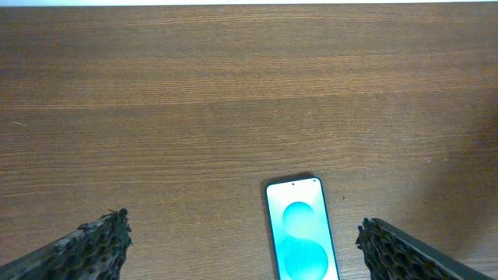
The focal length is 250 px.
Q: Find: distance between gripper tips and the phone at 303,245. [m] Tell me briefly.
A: The phone at 303,245 is 0.253 metres away.
